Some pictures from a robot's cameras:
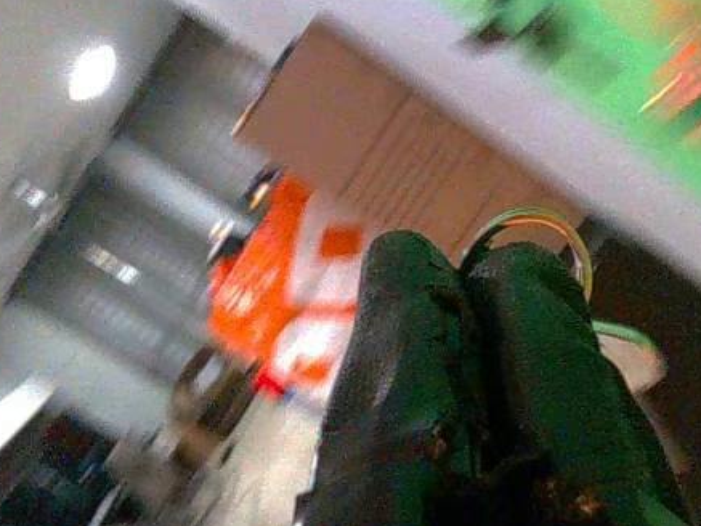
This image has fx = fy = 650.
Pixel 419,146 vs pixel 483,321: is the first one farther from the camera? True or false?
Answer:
True.
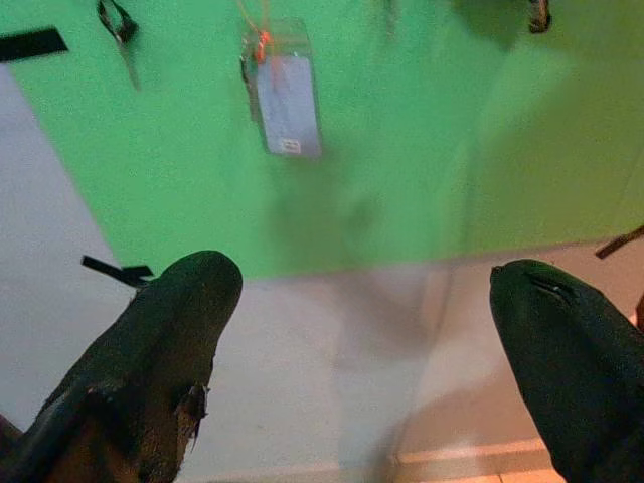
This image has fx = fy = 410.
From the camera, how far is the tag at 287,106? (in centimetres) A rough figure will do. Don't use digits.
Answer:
Thirty-one centimetres.
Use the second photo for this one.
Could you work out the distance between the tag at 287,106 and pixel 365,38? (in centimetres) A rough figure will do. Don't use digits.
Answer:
Eight centimetres.
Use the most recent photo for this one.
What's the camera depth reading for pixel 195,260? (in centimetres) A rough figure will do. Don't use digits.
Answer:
Nine centimetres.
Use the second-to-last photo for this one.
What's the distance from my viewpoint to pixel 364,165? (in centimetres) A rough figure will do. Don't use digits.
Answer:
Seventy-five centimetres.
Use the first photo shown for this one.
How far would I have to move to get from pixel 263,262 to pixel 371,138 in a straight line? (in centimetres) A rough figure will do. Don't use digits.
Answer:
Twenty-five centimetres.
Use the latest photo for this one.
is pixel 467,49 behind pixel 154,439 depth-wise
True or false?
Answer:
True.
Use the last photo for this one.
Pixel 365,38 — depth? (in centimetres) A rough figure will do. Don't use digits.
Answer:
Thirty centimetres.
